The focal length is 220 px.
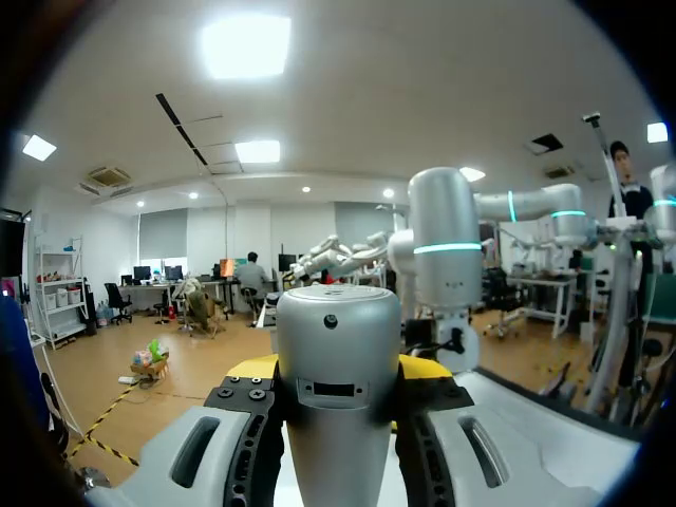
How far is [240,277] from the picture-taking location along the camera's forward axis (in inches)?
152.68

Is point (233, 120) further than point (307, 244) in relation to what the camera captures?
No

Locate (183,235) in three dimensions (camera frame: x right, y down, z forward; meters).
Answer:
(-3.697, -0.610, 4.180)

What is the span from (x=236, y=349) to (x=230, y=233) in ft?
9.002

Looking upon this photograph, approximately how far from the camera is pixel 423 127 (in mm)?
2233

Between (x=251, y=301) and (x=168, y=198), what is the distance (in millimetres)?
2811

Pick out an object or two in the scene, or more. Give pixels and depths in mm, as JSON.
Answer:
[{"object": "silver cylindrical probe", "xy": [338, 317], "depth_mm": 71}]

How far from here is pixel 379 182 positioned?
159.70 inches

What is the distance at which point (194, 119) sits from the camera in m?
1.610

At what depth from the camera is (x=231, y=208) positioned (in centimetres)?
440.9

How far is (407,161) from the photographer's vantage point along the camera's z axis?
3.284 metres

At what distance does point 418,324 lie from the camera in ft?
0.955

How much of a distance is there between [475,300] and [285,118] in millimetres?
2514

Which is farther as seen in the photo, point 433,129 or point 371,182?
point 371,182

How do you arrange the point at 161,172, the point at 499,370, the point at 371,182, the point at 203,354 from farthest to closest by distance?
1. the point at 371,182
2. the point at 161,172
3. the point at 203,354
4. the point at 499,370

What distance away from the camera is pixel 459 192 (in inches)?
10.11

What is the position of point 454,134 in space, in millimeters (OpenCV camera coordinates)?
(1435, -1640, 2295)

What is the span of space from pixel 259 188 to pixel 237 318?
2609mm
